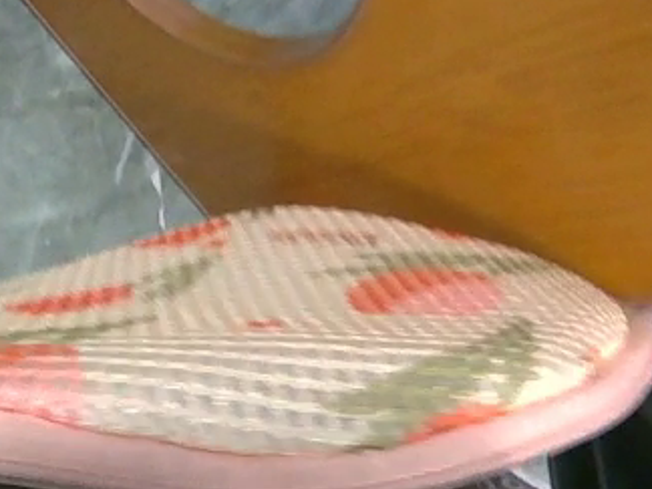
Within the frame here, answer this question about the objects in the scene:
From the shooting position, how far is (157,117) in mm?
244

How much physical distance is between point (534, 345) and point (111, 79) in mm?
157

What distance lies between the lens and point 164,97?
235 mm

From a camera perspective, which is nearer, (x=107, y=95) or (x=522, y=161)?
(x=522, y=161)

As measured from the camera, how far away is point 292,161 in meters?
0.220

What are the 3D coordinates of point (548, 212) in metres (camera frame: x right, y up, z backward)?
(0.045, 0.006, -0.180)

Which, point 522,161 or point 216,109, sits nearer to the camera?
point 522,161

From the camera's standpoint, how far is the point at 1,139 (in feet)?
0.765

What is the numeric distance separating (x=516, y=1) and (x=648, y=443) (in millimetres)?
130

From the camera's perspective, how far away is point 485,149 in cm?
17.8

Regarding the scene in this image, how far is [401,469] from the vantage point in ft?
0.339

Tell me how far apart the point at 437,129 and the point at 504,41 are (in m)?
0.029

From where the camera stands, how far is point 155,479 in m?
0.101

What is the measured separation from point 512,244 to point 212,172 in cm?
9.3

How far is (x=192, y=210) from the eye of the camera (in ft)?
0.877

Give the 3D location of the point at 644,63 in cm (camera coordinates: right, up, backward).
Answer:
(5.0, 2.8, -14.3)

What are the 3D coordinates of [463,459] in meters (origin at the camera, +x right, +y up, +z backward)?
(0.017, -0.027, -0.107)

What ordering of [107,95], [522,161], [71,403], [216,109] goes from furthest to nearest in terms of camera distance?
[107,95] > [216,109] > [522,161] > [71,403]

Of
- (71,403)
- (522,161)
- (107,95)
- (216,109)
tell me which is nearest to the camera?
(71,403)

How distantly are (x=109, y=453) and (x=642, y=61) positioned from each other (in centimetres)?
10.2

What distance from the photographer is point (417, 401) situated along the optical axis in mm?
110

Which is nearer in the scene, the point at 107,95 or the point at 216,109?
the point at 216,109

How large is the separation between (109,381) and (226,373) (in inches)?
0.58
